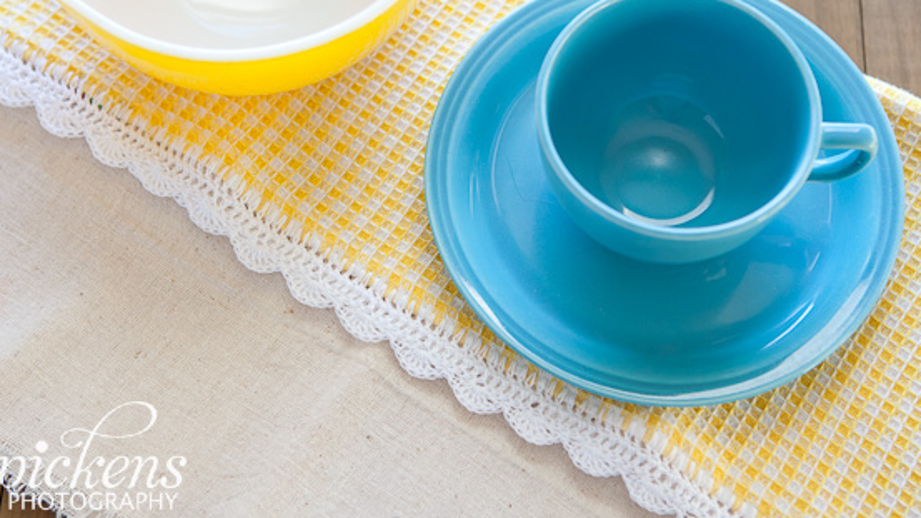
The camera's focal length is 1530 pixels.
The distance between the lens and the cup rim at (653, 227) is 44 cm.
